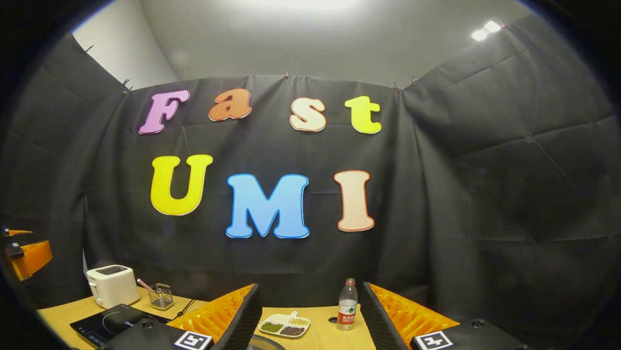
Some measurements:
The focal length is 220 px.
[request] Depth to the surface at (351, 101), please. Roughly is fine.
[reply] About 125 cm.
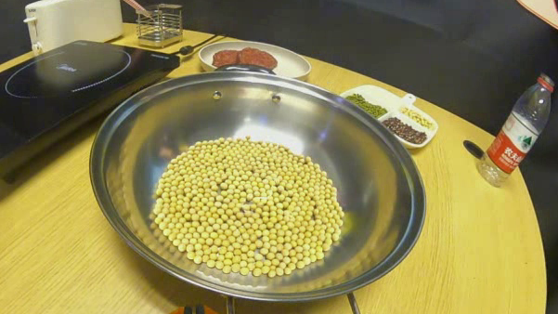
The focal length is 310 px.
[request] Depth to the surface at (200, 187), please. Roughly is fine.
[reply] About 27 cm.
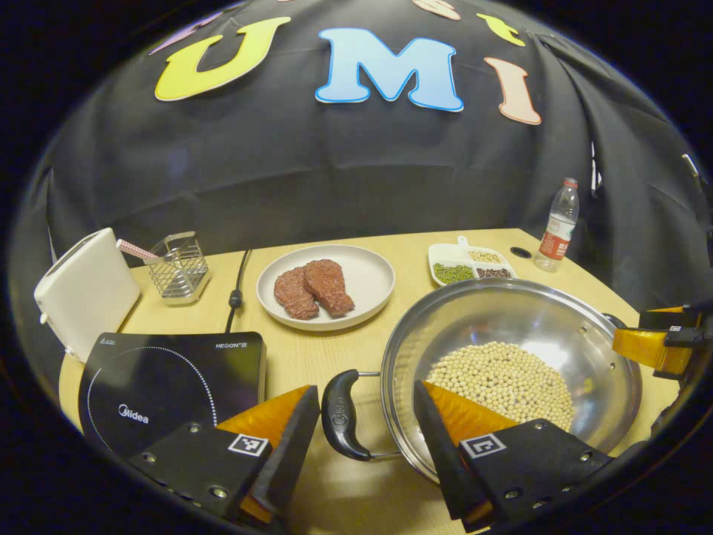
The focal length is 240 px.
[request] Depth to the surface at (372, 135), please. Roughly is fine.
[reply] About 47 cm.
